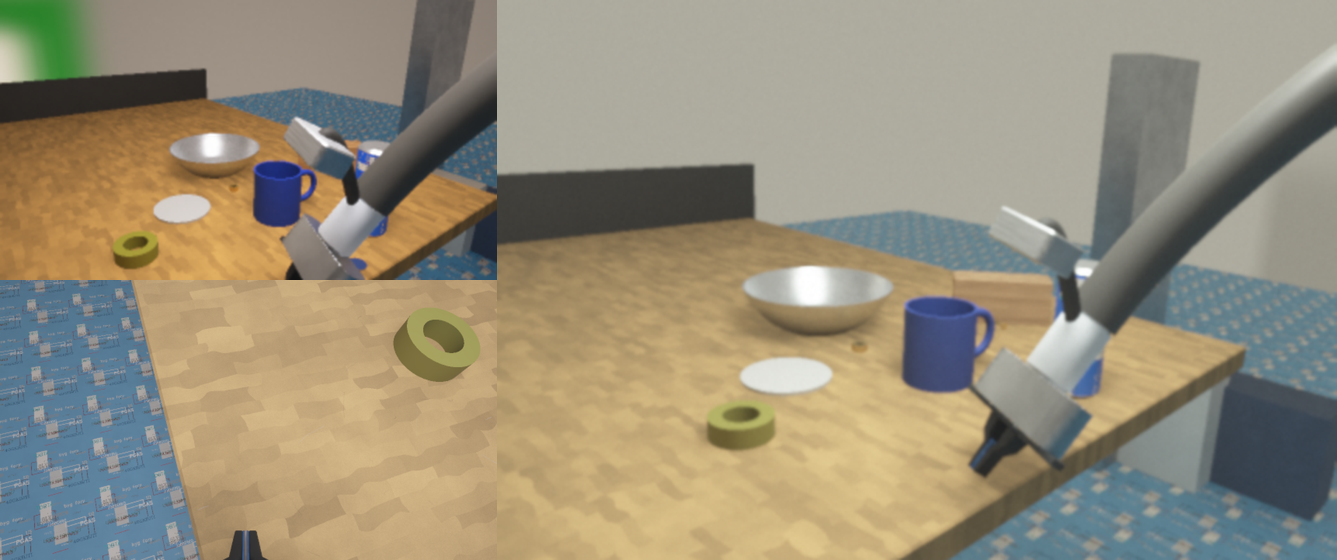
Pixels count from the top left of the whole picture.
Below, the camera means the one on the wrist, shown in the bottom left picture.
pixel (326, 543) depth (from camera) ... 7 inches.
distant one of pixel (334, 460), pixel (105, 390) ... Pixel (105, 390).
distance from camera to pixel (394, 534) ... 7 inches.
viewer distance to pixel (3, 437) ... 39 inches.
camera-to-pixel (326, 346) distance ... 9 inches.
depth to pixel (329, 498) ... 7 inches.
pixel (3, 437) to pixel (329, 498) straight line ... 45 inches.
